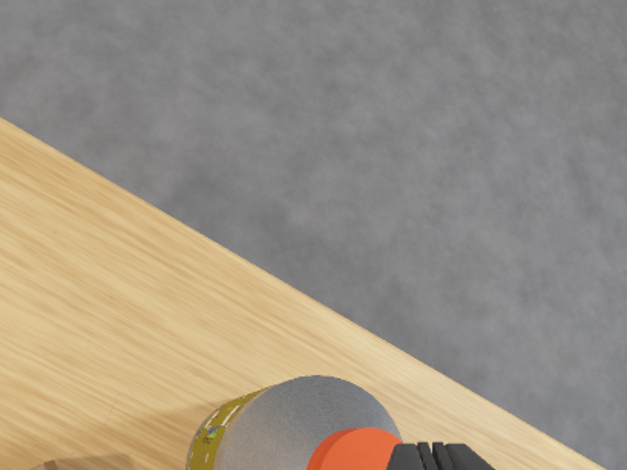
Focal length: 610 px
1. From where this photo was taken, how far away is the spot at column 463, row 230? No need to be exact.
1145 mm.
2. Can you tell how far the spot at column 190, row 114 is from the camera? No need to be exact.
1054 mm or so.
3. Given 500 mm, is the spot at column 357, row 163 nearer the camera than that? Yes or no?
no
